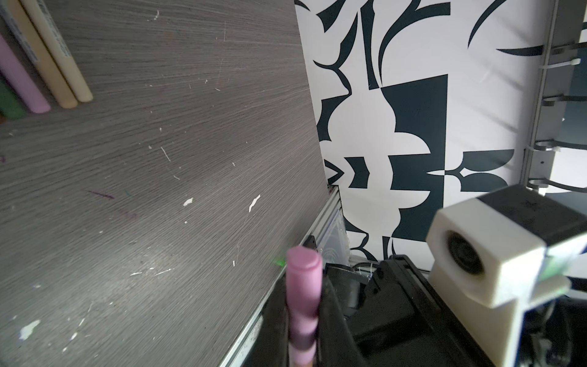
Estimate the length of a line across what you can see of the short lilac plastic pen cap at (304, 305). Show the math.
Physical size ≈ 1.1 cm
Edges: (287, 305), (318, 306)
Apparent size = √((318 - 287)² + (306 - 305)²) = 31 px
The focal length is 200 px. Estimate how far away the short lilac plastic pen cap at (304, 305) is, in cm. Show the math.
Distance from the camera = focal length · physical size / apparent size = 200 · 1.1 / 31 = 7.1 cm
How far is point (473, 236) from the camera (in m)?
0.080
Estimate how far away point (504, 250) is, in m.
0.073
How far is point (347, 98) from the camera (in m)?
0.548
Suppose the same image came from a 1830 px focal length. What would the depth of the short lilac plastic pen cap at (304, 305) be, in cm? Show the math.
Distance from the camera = focal length · physical size / apparent size = 1830 · 1.1 / 31 = 64.9 cm
